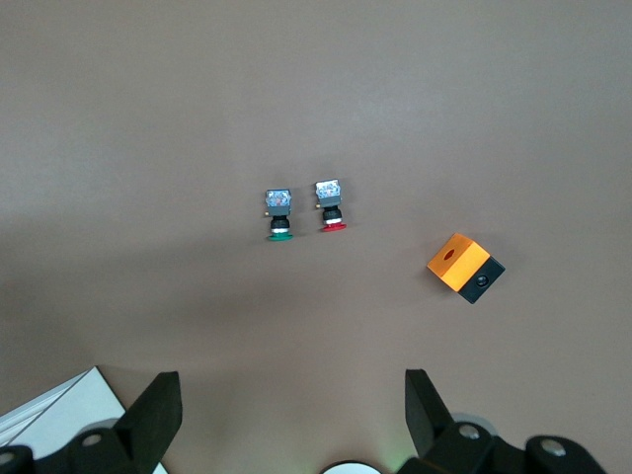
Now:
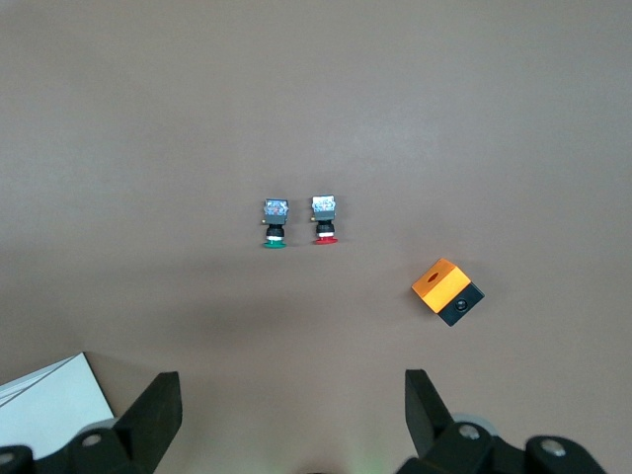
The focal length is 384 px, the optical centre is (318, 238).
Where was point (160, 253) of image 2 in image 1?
[162, 257]
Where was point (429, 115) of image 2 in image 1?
[431, 82]
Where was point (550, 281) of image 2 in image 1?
[570, 246]
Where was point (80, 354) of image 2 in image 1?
[93, 368]
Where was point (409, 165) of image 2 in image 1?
[414, 139]
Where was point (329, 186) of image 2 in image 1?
[332, 169]
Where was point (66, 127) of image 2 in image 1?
[45, 135]
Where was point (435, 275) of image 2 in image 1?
[452, 251]
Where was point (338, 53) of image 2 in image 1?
[327, 24]
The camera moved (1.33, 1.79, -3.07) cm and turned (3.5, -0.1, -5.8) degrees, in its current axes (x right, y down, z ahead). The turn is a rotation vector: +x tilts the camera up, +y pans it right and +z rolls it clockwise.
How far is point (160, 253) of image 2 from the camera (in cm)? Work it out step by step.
Same point in image 1: (162, 257)
Lens distortion: small
Corrected for the turn = (162, 257) rotated by (-3.5, 0.1, 5.8) degrees = (160, 265)
Parallax in y = 265 - 253 = 12 px
Pixels from centre = 265 - 238 = 27 px
Depth = (focal length * move down - pixels from centre * move ahead) / parallax = (384 * 1.79 - 27 * (-3.07)) / 12 = (687.36 - (-82.89)) / 12 = 770.25 / 12 = 64.2 cm
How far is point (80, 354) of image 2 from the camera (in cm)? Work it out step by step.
Same point in image 1: (93, 368)
Lens distortion: small
Corrected for the turn = (93, 368) rotated by (-3.5, 0.1, 5.8) degrees = (76, 370)
Parallax in y = 370 - 354 = 16 px
Pixels from centre = 370 - 238 = 132 px
Depth = (focal length * move down - pixels from centre * move ahead) / parallax = (384 * 1.79 - 132 * (-3.07)) / 16 = (687.36 - (-405.24)) / 16 = 1092.6 / 16 = 68.3 cm
